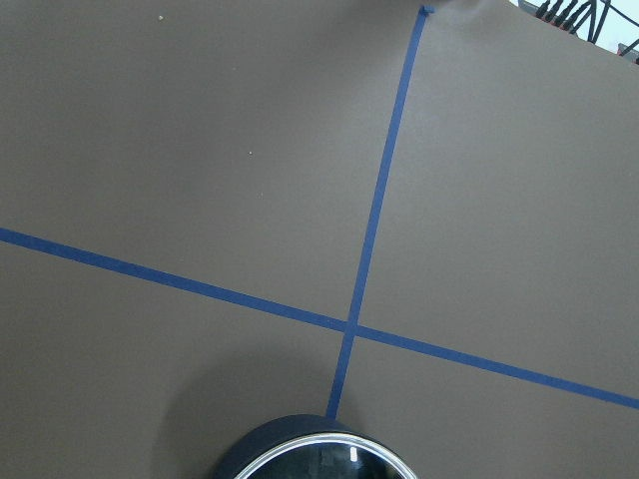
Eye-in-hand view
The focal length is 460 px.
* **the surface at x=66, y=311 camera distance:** 15 in
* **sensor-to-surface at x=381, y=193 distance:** 18 in
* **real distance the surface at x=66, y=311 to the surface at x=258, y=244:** 6 in
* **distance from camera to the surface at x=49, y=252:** 15 in
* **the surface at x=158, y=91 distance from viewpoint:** 16 in
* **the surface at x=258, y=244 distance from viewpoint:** 17 in
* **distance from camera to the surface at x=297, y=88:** 18 in
